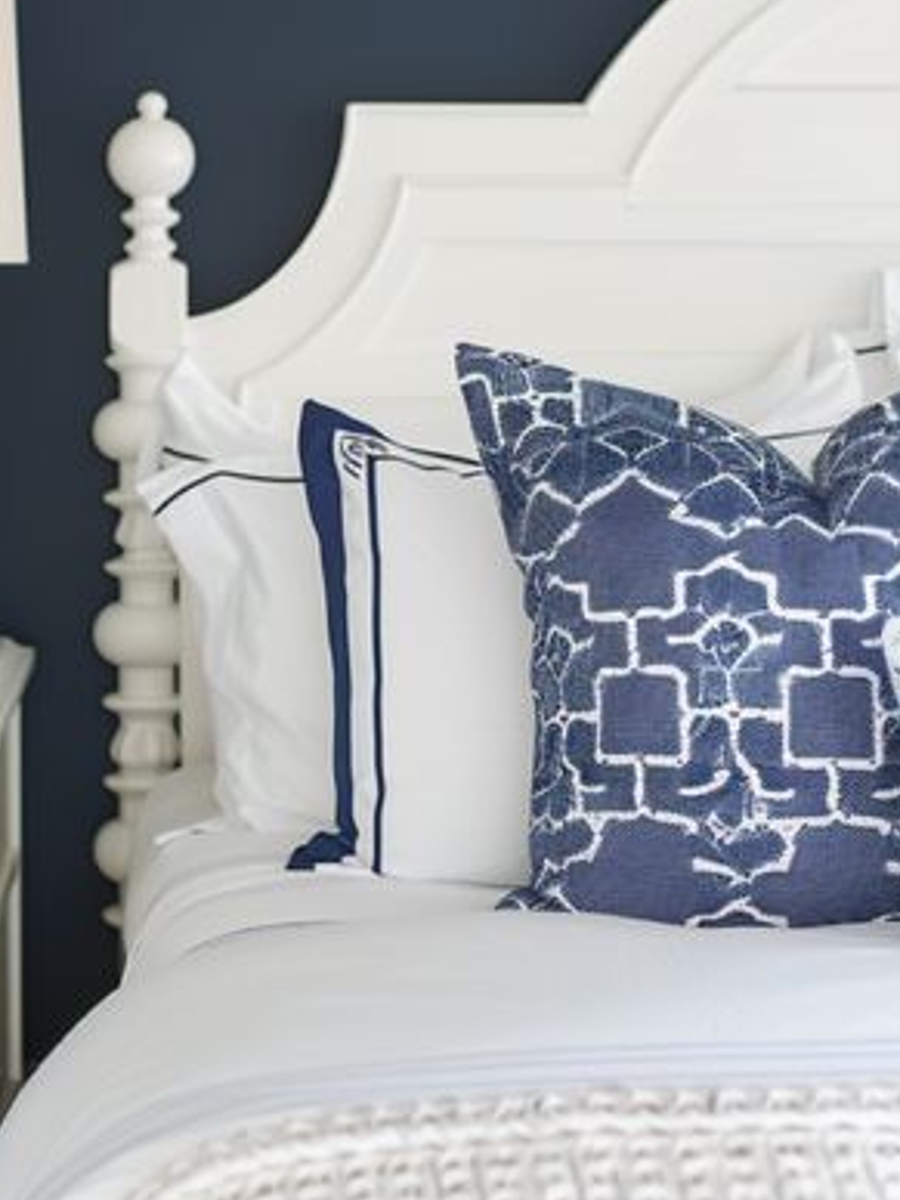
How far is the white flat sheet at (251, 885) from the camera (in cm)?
210.2
